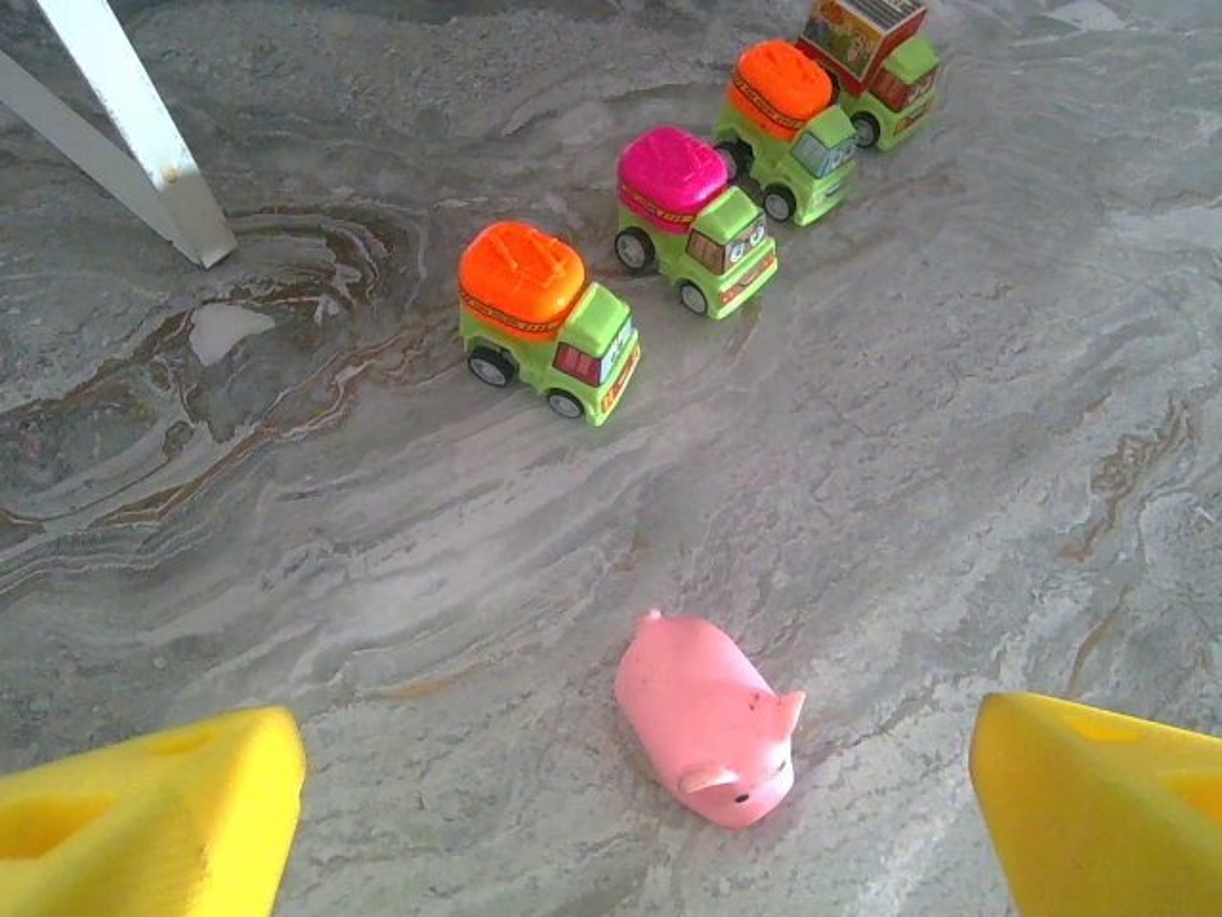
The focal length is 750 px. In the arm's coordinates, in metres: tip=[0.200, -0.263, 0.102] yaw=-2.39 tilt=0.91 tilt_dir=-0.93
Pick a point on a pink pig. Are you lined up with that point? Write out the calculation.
Pink pig: at (707, 721)
Going straight down, the gripper lands at: (577, 781)
Error right in the image ≈ 0.024 m
Error up in the image ≈ 0.011 m
Image right, in the arm's axes = (cos(yaw), sin(yaw)) = (cos(-2.39), sin(-2.39)) = (-0.731, -0.683)
Image up, in the arm's axes = (-sin(yaw), cos(yaw)) = (0.683, -0.731)
Move = error right · image right + error up · image up = 0.024 · (-0.731, -0.683) + 0.011 · (0.683, -0.731) = (-0.010, -0.024) m
New position = tip + move = (0.200, -0.263) + (-0.010, -0.024) = (0.190, -0.287) m
Length of the move = √((-0.010)² + (-0.024)²) = 0.026 m
Lined up (within 0.02 m)? 0.026 ≥ 0.02, so no
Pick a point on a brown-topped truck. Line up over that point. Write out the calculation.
Brown-topped truck: at (875, 58)
Going straight down, the gripper lands at: (577, 781)
Error right in the image ≈ 0.087 m
Error up in the image ≈ 0.217 m
Image right, in the arm's axes = (cos(yaw), sin(yaw)) = (cos(-2.39), sin(-2.39)) = (-0.731, -0.683)
Image up, in the arm's axes = (-sin(yaw), cos(yaw)) = (0.683, -0.731)
Move = error right · image right + error up · image up = 0.087 · (-0.731, -0.683) + 0.217 · (0.683, -0.731) = (0.085, -0.218) m
New position = tip + move = (0.200, -0.263) + (0.085, -0.218) = (0.285, -0.481) m
Length of the move = √(0.085² + (-0.218)²) = 0.234 m
Lined up to begin with (within 0.02 m)? 0.234 ≥ 0.02, so no
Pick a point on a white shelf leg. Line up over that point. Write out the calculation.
White shelf leg: at (146, 134)
Going straight down, the gripper lands at: (577, 781)
Error right in the image ≈ -0.108 m
Error up in the image ≈ 0.131 m
Image right, in the arm's axes = (cos(yaw), sin(yaw)) = (cos(-2.39), sin(-2.39)) = (-0.731, -0.683)
Image up, in the arm's axes = (-sin(yaw), cos(yaw)) = (0.683, -0.731)
Move = error right · image right + error up · image up = -0.108 · (-0.731, -0.683) + 0.131 · (0.683, -0.731) = (0.168, -0.022) m
New position = tip + move = (0.200, -0.263) + (0.168, -0.022) = (0.368, -0.285) m
Length of the move = √(0.168² + (-0.022)²) = 0.169 m
Lined up to begin with (within 0.02 m)? 0.169 ≥ 0.02, so no
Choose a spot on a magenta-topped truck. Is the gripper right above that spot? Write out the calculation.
Magenta-topped truck: at (694, 216)
Going straight down, the gripper lands at: (577, 781)
Error right in the image ≈ 0.025 m
Error up in the image ≈ 0.142 m
Image right, in the arm's axes = (cos(yaw), sin(yaw)) = (cos(-2.39), sin(-2.39)) = (-0.731, -0.683)
Image up, in the arm's axes = (-sin(yaw), cos(yaw)) = (0.683, -0.731)
Move = error right · image right + error up · image up = 0.025 · (-0.731, -0.683) + 0.142 · (0.683, -0.731) = (0.079, -0.121) m
New position = tip + move = (0.200, -0.263) + (0.079, -0.121) = (0.279, -0.384) m
Length of the move = √(0.079² + (-0.121)²) = 0.145 m
Lined up (within 0.02 m)? 0.145 ≥ 0.02, so no
